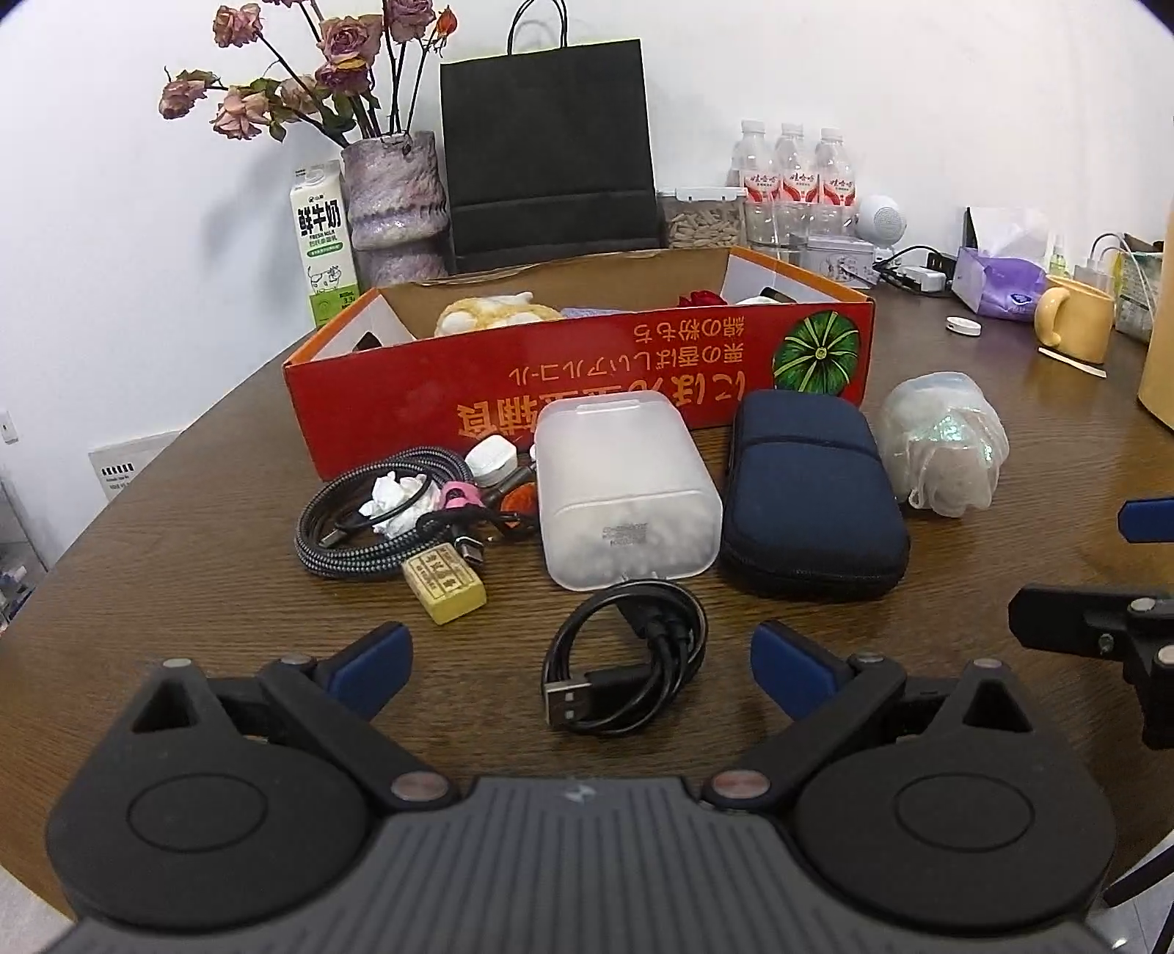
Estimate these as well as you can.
If a wiper moved rightward across the whole photo, which would it pass later, the yellow eraser or the navy zip pouch?
Answer:
The navy zip pouch.
Which side of the frame, right or left, holds the navy zip pouch?
Answer:
Right.
To slide the milk carton at (323, 243) to the nearest side edge of the photo, which way should it move, right or left?
Answer:
Left.
